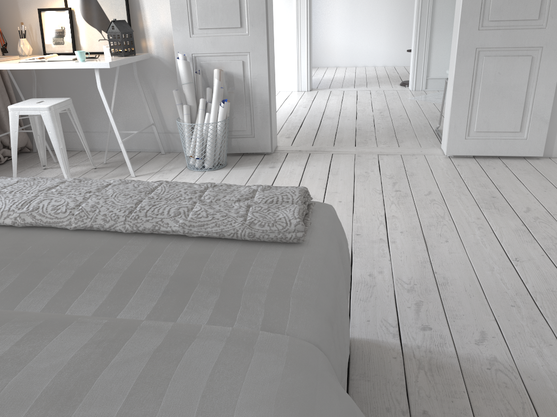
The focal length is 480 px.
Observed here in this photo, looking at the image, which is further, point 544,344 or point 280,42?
point 280,42

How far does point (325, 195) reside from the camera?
299cm

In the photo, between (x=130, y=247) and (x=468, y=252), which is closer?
(x=130, y=247)

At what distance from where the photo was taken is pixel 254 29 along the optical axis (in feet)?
11.2

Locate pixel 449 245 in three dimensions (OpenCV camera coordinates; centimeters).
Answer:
(80, 18, 227)

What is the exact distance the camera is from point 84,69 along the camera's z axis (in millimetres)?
3784

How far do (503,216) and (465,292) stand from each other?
0.85 metres

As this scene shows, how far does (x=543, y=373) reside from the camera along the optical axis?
147cm

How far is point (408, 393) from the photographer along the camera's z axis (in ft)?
4.64

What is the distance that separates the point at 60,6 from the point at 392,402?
363 centimetres

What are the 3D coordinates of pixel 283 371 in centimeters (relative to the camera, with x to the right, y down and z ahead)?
(1, 26, 75)

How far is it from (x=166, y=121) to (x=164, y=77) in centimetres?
34

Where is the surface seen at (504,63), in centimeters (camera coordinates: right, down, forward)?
(152, -97, 324)

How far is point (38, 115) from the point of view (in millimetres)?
3220

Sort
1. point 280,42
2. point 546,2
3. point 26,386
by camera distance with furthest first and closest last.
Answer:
point 280,42
point 546,2
point 26,386

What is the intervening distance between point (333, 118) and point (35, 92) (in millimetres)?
2728

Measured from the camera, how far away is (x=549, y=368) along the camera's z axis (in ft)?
4.90

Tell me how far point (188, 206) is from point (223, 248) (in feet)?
0.58

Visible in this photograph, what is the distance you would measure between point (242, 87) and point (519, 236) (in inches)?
84.5

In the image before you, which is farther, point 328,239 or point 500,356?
point 500,356

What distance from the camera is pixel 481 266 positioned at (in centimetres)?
208

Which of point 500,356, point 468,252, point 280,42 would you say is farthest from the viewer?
point 280,42

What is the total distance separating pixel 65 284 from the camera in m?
0.98
